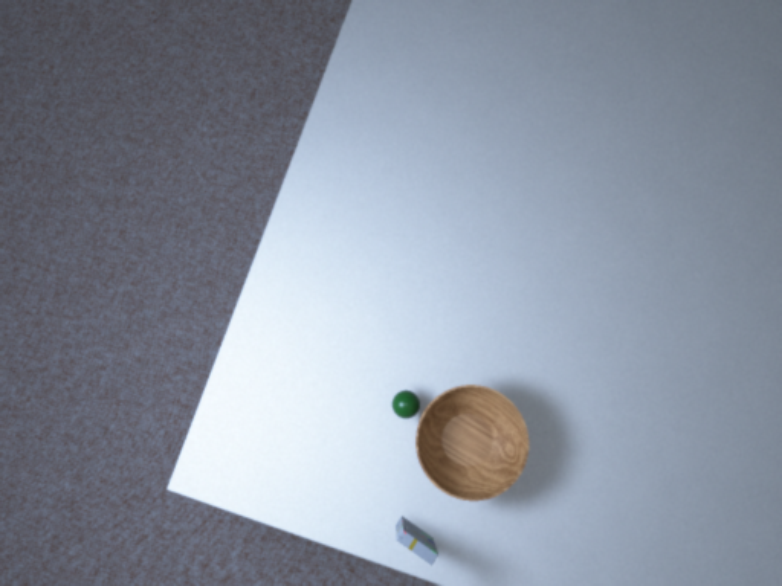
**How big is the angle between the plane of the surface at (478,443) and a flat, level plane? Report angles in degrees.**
0

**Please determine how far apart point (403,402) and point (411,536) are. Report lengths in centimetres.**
19

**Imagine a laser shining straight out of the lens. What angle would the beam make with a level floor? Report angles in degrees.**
80

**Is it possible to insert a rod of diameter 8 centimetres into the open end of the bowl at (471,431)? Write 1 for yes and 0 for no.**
1

